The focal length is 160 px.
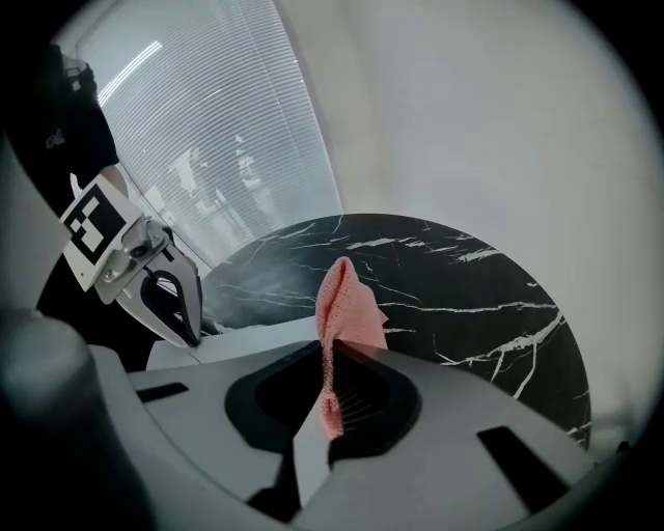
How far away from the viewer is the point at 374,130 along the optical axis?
690 mm

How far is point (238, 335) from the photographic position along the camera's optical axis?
15.4cm

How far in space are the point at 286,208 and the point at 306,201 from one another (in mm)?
127

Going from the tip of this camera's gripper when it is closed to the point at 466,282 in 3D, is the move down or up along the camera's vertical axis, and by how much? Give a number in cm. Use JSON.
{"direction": "up", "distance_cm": 2.8}

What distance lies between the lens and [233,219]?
0.845 metres

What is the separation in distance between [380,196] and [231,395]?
44.55 inches

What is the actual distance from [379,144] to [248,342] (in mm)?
996

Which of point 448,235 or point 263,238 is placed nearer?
point 448,235

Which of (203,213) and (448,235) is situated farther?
(203,213)

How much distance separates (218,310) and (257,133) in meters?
0.814

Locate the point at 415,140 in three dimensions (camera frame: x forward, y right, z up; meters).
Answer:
(0.508, 0.351, 0.518)

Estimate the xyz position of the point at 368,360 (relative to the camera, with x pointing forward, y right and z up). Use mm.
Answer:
(75, 20, -52)

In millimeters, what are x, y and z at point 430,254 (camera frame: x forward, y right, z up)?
(211, 147, 14)

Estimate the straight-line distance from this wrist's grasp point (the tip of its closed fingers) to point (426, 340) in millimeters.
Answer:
124

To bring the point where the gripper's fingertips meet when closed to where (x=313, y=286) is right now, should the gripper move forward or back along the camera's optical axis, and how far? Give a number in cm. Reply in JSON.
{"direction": "forward", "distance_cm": 13.1}

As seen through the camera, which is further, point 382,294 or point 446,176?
point 446,176

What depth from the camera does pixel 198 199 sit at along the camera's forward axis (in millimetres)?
700

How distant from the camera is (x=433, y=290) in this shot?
0.179 meters

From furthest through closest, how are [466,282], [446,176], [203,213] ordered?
[203,213] → [446,176] → [466,282]

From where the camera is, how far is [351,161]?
31.48 inches

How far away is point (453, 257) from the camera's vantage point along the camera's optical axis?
7.71 inches

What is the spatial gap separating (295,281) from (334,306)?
16.4 centimetres

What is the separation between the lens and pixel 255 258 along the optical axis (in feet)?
1.085

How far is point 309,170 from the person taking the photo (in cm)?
78.6

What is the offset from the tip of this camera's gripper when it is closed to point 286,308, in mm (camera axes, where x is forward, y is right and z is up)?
(120, -61, -14)

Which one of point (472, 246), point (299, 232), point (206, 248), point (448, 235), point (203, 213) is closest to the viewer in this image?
point (472, 246)

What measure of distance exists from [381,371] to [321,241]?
257 millimetres
